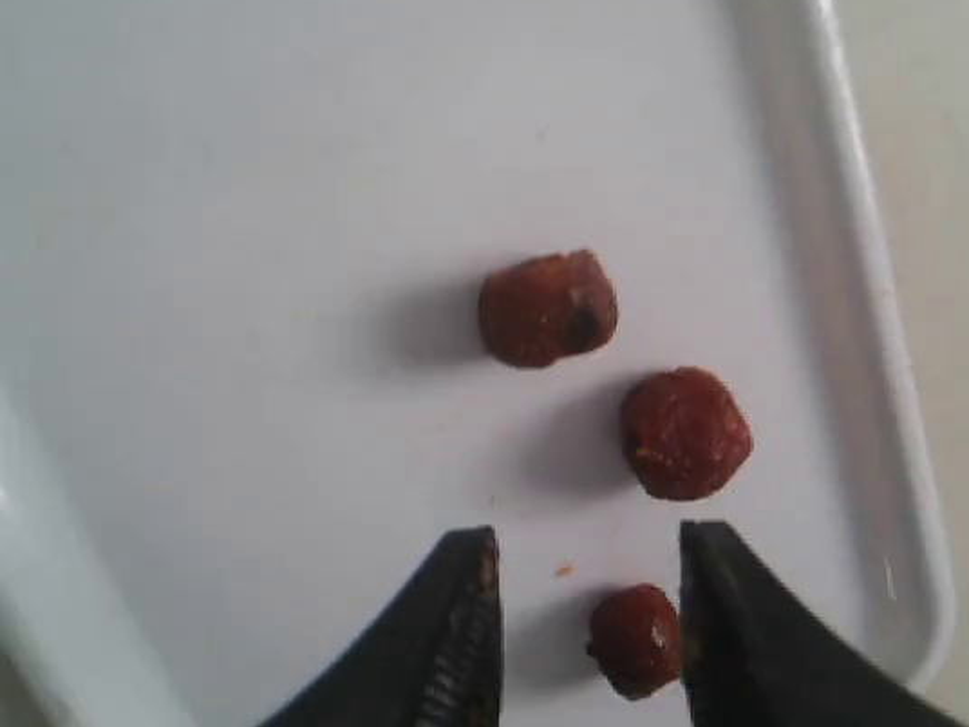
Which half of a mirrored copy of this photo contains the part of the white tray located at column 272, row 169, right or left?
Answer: right
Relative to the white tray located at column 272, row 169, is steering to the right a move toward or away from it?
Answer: away from
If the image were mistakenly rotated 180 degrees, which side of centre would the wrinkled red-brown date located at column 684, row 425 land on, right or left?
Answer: left
